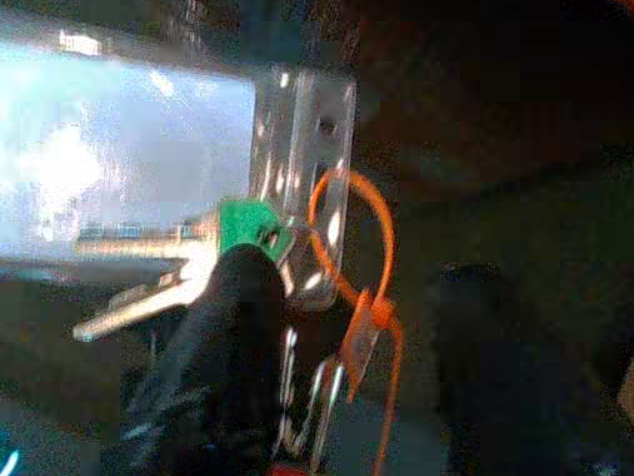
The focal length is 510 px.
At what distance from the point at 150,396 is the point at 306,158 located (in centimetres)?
9.3

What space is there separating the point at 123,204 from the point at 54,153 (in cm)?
2.2

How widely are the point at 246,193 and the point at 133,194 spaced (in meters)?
0.030

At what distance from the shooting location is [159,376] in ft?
0.217

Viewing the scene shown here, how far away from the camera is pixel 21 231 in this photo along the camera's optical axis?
0.416 ft

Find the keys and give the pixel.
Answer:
(190, 267)

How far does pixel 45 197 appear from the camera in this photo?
12.8cm

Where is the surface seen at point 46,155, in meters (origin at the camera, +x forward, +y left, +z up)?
(0.129, 0.069, 0.021)

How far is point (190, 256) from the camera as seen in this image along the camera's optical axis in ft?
0.420

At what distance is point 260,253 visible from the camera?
108 millimetres

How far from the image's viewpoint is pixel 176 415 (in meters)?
0.060

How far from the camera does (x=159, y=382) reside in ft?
0.214

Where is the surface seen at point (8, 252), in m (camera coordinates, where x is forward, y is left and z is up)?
(0.127, 0.077, -0.004)

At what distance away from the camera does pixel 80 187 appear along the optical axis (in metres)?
0.129

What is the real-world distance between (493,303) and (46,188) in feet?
0.361
